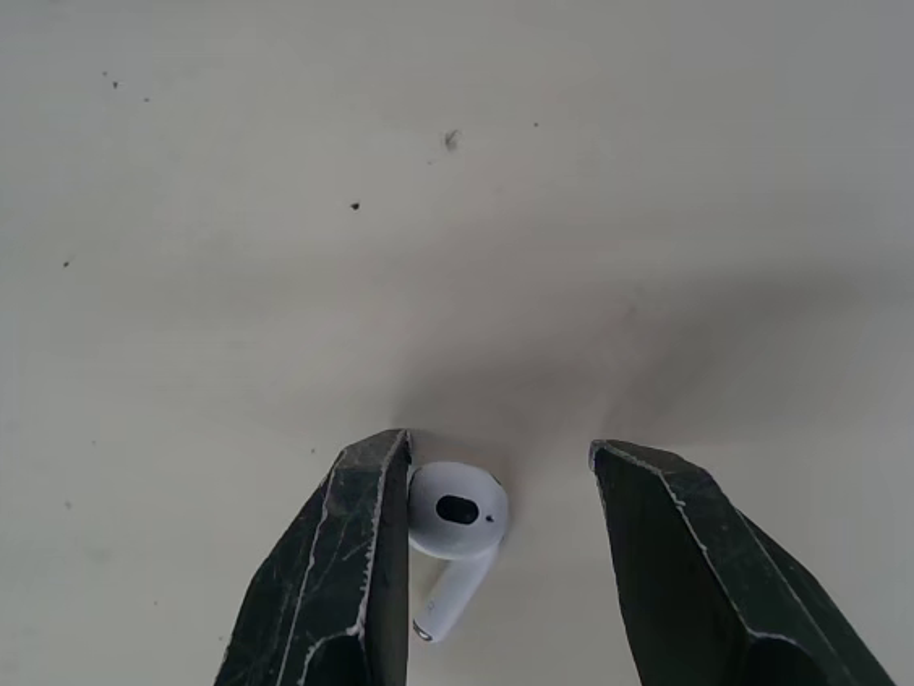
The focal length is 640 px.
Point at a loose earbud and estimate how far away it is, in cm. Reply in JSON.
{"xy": [449, 532], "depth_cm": 9.7}
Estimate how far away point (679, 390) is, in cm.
10.7
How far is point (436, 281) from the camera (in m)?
0.10
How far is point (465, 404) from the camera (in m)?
0.11
